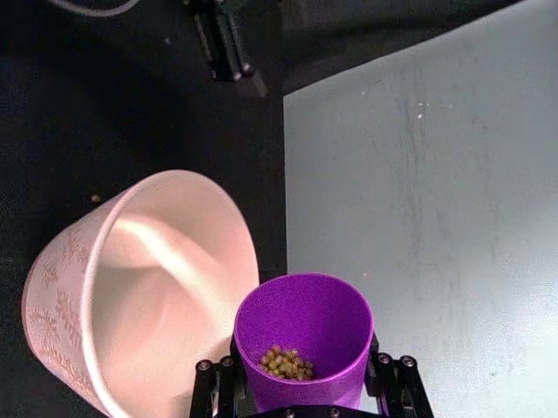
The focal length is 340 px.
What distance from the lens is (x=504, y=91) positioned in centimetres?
66.4

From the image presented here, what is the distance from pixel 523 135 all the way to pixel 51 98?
737 millimetres

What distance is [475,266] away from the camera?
62.8cm

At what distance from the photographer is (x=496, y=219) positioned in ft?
2.06

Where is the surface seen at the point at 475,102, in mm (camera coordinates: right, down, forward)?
(395, -215, 682)

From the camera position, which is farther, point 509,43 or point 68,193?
point 509,43

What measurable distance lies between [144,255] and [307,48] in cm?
65.4

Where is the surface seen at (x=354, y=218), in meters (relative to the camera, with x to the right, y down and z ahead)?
(0.165, 0.019, 0.745)

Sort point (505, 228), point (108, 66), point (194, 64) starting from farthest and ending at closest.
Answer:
point (505, 228)
point (194, 64)
point (108, 66)

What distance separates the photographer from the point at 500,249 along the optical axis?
2.023 ft

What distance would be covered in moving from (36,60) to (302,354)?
225mm

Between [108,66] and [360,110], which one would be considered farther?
[360,110]

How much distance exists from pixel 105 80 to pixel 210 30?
9.4 centimetres

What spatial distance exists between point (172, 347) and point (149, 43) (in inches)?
9.57

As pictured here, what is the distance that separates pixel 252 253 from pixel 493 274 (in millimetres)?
556

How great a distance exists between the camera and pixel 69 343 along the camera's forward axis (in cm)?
13.3

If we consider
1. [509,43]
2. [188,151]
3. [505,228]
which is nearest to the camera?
[188,151]

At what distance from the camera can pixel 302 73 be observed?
0.75m

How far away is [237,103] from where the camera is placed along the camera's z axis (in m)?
0.40

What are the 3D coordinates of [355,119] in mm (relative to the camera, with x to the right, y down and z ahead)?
(176, -207, 787)

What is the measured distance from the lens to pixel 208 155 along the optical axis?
343 mm

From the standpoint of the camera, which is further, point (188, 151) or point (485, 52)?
point (485, 52)

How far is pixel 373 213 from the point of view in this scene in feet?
2.39
